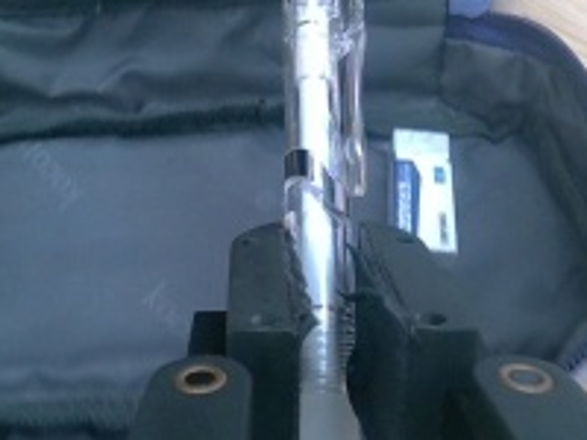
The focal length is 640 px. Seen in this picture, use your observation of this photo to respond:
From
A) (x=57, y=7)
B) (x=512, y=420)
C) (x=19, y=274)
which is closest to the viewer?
(x=512, y=420)

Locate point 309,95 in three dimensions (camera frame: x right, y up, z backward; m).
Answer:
(0.003, 0.021, -0.111)

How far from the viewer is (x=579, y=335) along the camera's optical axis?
0.142 metres

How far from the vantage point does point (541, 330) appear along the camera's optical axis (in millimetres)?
168

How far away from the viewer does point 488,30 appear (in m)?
0.204

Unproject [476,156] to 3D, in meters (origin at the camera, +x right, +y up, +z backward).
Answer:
(0.058, 0.020, -0.206)

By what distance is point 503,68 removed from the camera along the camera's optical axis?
0.204m

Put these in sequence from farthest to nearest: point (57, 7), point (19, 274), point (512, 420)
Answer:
point (57, 7) > point (19, 274) > point (512, 420)

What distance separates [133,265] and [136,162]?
0.119ft

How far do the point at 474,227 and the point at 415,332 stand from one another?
12.2 centimetres

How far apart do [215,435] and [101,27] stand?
6.87 inches

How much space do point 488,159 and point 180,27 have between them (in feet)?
0.351

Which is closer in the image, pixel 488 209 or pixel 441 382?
pixel 441 382

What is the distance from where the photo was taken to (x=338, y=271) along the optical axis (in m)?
0.098

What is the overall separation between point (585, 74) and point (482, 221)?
0.049m

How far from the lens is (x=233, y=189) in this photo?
0.640 feet

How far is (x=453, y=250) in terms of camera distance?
0.175 metres

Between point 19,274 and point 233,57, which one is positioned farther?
point 233,57

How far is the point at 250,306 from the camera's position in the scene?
8.0 cm

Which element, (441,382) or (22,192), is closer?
(441,382)

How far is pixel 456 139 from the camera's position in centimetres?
20.9

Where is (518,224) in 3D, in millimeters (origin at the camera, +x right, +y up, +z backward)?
(66, -1, -190)

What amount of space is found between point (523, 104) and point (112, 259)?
135 mm
